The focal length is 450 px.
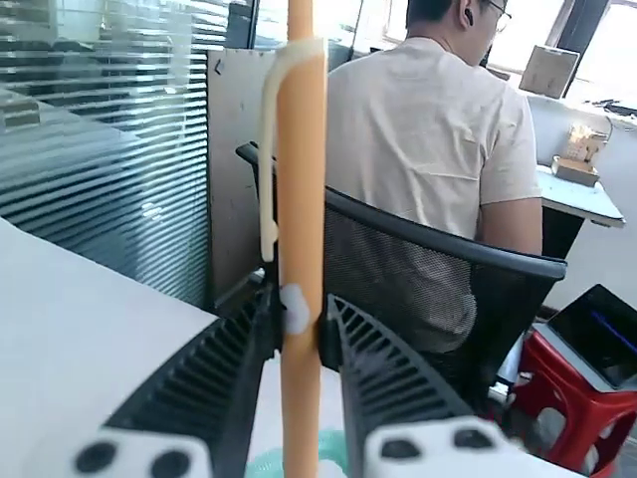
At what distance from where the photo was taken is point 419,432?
0.081 metres

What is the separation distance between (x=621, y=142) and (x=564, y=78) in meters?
0.421

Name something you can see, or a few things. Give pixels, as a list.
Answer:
- teal pouch (332, 454)
- pen (300, 198)

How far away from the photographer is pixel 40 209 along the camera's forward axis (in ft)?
3.257

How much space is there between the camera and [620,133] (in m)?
2.089

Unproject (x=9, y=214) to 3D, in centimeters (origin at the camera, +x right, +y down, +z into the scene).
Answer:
(-66.2, -5.1, 92.8)

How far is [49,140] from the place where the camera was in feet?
3.189

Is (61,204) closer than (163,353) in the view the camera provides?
No

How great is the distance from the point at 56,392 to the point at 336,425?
1.018 ft

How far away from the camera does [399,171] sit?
29.20 inches

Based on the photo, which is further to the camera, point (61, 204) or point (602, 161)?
point (602, 161)

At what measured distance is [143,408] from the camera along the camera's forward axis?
0.292 feet

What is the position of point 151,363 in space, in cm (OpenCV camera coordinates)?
(-21.7, 15.2, 55.0)

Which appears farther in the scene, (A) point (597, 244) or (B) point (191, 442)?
(A) point (597, 244)

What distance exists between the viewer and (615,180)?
2.133 meters

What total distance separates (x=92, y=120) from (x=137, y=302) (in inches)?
24.30

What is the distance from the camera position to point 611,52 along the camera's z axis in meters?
2.266

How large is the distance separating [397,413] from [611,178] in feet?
8.079
